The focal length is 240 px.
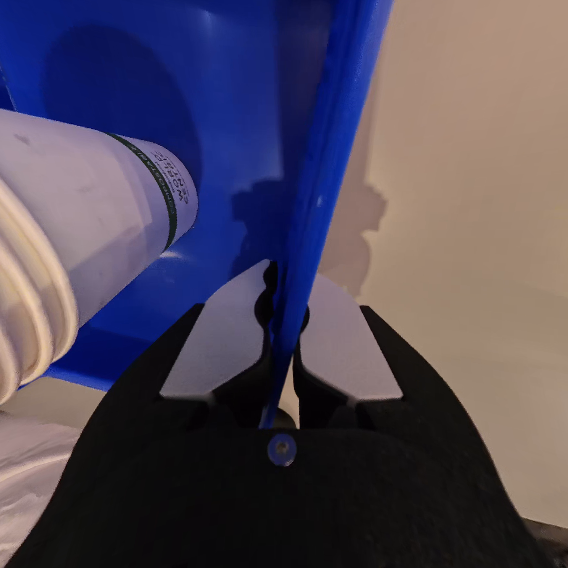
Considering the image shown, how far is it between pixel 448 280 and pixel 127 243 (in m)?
0.19

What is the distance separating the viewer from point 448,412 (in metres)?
0.06

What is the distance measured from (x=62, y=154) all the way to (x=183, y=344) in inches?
2.66

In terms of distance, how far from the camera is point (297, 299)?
77 millimetres

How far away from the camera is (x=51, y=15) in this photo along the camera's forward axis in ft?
0.40

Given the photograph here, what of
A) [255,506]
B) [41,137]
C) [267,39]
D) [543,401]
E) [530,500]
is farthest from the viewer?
[530,500]

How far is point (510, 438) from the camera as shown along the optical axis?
0.24m

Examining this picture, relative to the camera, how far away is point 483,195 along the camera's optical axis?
0.14m

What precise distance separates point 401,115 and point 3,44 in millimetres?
218

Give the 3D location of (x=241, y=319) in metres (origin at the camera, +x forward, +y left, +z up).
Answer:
(0.087, 0.015, -0.013)

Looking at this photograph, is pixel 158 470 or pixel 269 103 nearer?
pixel 158 470

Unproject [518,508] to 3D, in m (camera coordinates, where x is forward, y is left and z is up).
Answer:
(0.309, -0.304, -0.291)

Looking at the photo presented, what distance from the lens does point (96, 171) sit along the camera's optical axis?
8.1 cm

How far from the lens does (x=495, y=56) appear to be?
0.356ft

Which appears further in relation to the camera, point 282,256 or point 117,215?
point 282,256

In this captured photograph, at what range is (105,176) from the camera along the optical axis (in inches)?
3.30

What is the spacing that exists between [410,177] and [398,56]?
5.6cm

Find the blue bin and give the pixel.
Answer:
[322,153]
